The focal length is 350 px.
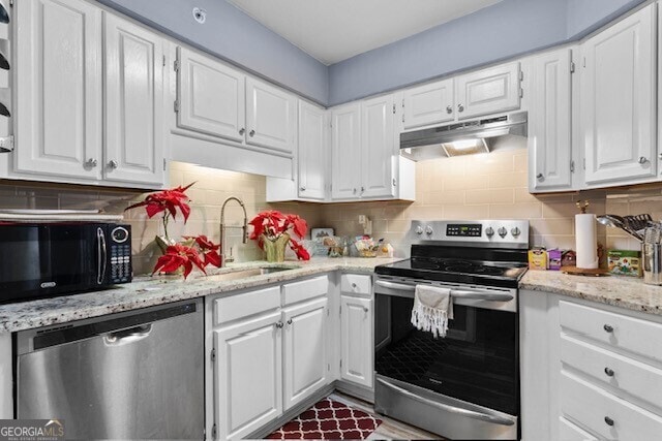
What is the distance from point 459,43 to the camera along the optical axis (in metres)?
2.33

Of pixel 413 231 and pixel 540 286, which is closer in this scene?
pixel 540 286

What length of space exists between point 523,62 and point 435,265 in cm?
136

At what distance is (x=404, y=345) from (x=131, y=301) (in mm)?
1474

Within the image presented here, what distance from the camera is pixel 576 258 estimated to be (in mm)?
2055

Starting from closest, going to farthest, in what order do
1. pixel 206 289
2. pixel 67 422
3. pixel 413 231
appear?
pixel 67 422
pixel 206 289
pixel 413 231

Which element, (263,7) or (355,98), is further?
(355,98)

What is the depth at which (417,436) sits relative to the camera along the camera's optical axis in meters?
0.28

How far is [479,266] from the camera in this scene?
221 centimetres

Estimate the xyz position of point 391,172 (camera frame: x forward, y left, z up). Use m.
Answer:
(2.62, -0.45, 0.36)

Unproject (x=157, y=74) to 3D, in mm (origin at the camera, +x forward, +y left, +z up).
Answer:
(1785, 884, 744)

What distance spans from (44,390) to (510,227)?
8.23 feet

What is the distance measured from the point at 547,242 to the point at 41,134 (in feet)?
9.07

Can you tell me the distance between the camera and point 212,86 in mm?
2047

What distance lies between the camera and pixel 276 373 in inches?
76.9

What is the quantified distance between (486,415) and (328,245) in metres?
1.61

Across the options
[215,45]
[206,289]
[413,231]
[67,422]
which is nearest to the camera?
[67,422]

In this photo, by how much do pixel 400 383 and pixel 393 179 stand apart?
139 centimetres

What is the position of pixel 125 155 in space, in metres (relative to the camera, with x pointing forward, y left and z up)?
(1.67, 0.98, 0.31)

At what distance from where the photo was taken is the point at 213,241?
243 cm

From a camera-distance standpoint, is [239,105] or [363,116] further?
[363,116]

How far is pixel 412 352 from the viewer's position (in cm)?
205

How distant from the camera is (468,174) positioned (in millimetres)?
2596
